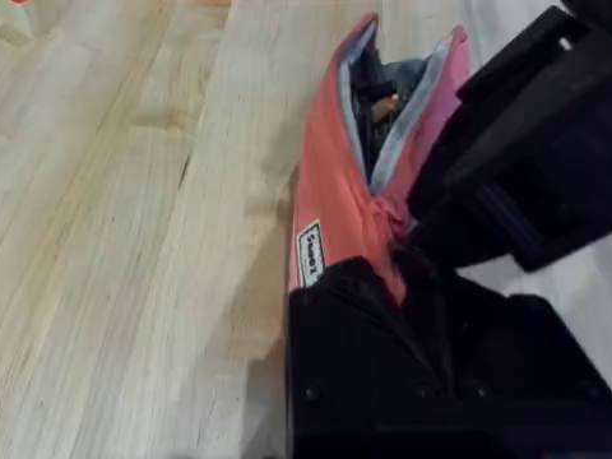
### Give me the depth of the table near (63, 255). [centimeters] Number only.
26.2

### Give the depth of the surface at (316, 152) relative to the camera. [centimeters] Number only.
23.5

### How far from the table near (63, 255) is the surface at (574, 128) in centimeters? Number only.
25.5

